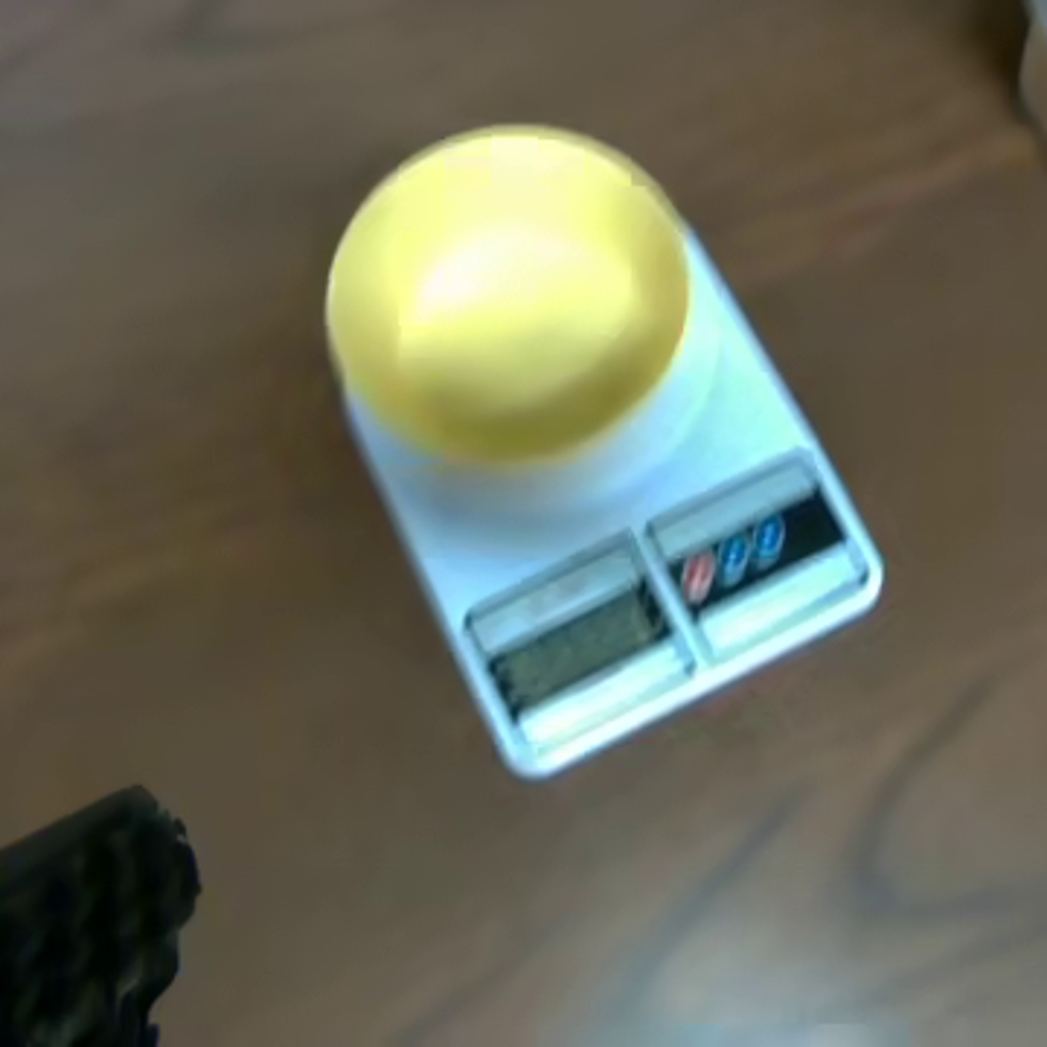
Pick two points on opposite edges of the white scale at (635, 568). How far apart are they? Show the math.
True size ≈ 15.2 cm
Edge pixels: (430, 596), (797, 413)
Size in the image = sqrt((797 - 430)^2 + (596 - 413)^2) = 410 px
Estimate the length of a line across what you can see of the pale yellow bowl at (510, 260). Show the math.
True size ≈ 11.1 cm
Edge pixels: (391, 175), (627, 412)
Size in the image = sqrt((627 - 391)^2 + (412 - 175)^2) = 334 px
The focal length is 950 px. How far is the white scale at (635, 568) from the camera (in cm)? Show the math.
Distance from the camera = focal length * true size / size in the image = 950 * 15.2 / 410 = 35.2 cm
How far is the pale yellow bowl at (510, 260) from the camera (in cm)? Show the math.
Distance from the camera = focal length * true size / size in the image = 950 * 11.1 / 334 = 31.6 cm
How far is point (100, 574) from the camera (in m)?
0.36
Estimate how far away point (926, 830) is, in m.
0.34
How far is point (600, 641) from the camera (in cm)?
33.8
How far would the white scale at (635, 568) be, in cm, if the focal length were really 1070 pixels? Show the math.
Distance from the camera = focal length * true size / size in the image = 1070 * 15.2 / 410 = 39.7 cm
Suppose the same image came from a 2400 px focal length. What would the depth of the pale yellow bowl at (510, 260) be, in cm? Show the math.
Distance from the camera = focal length * true size / size in the image = 2400 * 11.1 / 334 = 79.8 cm
